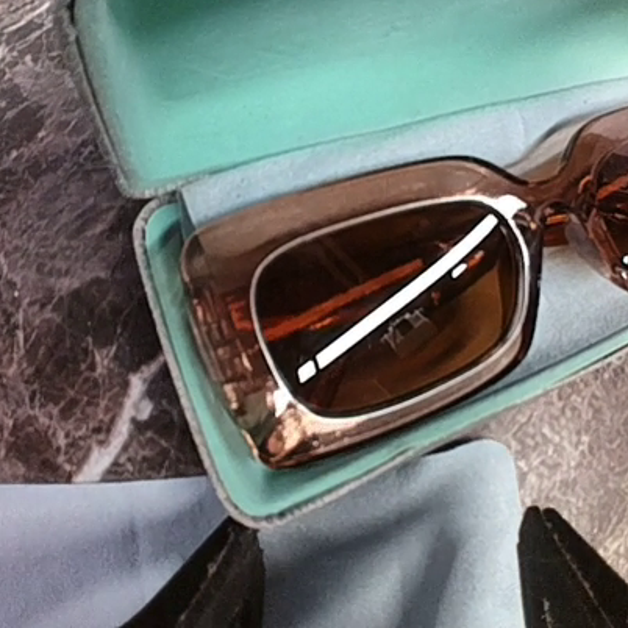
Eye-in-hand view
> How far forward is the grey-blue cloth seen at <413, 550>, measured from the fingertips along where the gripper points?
0.6 centimetres.
